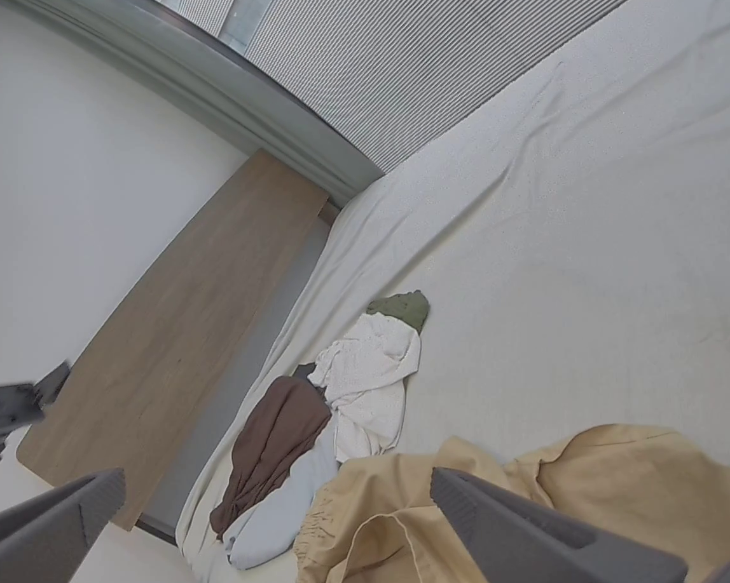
**Question:** the depth at pixel 131,195? [millimeters] Number only.
**Answer:** 984

**Question:** Range to pixel 228,224? [millimeters] Number only.
**Answer:** 1136

**Question:** Tell me how far into the scene pixel 559,155 sits, measured from the camera. [millimeters] Number only.
**Answer:** 545

**Question:** How far apart, point to point, are pixel 131,195 and pixel 371,509? [millimeters] Number only.
**Answer:** 1240

